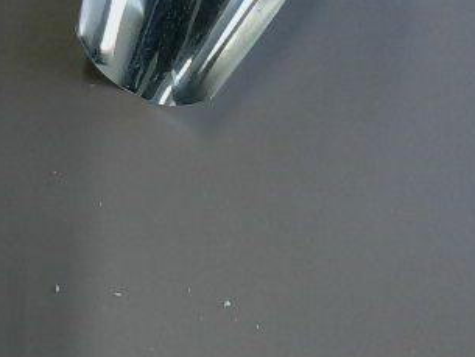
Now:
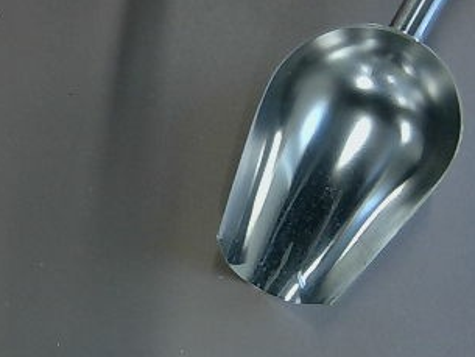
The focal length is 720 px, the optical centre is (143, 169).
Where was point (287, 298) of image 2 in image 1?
[161, 101]
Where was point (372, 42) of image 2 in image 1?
out of view
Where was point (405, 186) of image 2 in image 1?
out of view
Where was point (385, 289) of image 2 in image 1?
[278, 85]
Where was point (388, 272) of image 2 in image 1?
[281, 65]
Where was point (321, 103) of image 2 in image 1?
out of view
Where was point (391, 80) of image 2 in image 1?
out of view
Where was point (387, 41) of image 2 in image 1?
out of view
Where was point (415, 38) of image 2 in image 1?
out of view
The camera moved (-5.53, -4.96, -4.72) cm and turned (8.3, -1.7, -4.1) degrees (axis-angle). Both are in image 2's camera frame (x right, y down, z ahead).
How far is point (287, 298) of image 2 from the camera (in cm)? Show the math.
Match in image 1: (161, 101)
Lens distortion: small
Without the rotation = (161, 101) rotated by (-8.3, 1.7, 4.1) degrees = (183, 208)
Shift in x = 183 - 287 = -104 px
Pixels from centre = 183 - 143 = 40 px
Depth = (focal length * move right - pixels from centre * move ahead) / shift = (720 * (-5.53) - 40 * (-4.72)) / (-104) = (-3981.6 - (-188.8)) / (-104) = -3792.8 / (-104) = 36.5 cm
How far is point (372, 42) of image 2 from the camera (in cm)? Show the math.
Match in image 1: out of view, so can't triangulate
Depth: about 36.2 cm
